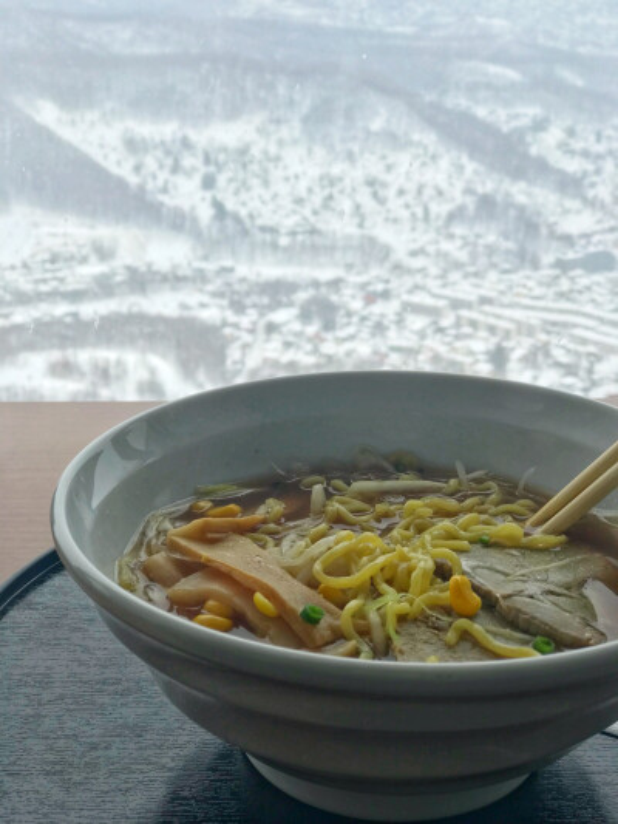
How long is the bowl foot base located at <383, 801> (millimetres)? 82 millimeters
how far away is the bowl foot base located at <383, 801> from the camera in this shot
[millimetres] 485 millimeters
